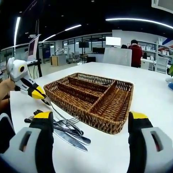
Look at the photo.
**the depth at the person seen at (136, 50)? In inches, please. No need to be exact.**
67

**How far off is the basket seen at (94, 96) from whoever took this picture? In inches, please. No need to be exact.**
10

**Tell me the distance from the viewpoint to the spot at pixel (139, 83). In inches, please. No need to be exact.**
18

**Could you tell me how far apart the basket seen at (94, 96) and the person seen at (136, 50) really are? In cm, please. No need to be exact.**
229

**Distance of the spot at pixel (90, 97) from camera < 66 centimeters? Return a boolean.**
true

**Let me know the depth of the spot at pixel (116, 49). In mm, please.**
1039

